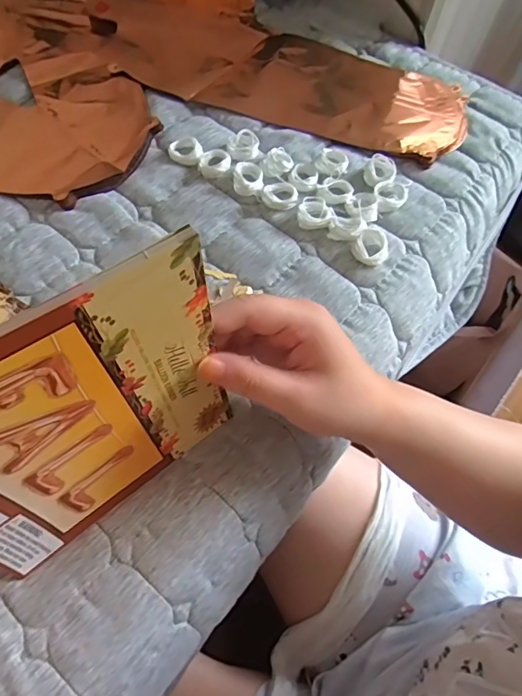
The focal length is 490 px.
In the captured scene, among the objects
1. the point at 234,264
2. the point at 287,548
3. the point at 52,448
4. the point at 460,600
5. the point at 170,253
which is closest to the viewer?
the point at 170,253

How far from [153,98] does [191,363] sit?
344 millimetres

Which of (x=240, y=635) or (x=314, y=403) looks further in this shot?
(x=240, y=635)

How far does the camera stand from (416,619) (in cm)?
47.8

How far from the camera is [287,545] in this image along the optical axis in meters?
0.531

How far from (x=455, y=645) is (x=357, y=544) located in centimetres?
19.8

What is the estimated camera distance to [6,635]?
29.1 centimetres

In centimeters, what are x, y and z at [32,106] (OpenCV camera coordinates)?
(-22.0, -23.3, 45.9)

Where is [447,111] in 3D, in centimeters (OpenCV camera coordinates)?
(18.6, -23.6, 48.8)

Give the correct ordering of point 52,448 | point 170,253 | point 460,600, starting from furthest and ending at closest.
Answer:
1. point 460,600
2. point 52,448
3. point 170,253

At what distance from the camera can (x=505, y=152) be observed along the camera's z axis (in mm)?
481

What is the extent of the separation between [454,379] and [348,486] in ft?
1.976

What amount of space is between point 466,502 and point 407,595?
0.167 m

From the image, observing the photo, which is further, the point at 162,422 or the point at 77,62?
the point at 77,62

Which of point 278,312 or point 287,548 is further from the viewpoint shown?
point 287,548

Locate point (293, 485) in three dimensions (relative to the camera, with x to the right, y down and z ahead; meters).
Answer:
(0.023, 0.100, 0.367)

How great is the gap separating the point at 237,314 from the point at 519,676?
0.233 meters

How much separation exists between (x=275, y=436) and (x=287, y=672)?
318mm

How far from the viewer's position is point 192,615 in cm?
33.4

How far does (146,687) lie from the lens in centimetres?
31.6

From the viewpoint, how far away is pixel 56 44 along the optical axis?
50.3cm

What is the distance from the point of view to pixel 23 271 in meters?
0.394

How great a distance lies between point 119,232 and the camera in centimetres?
41.7
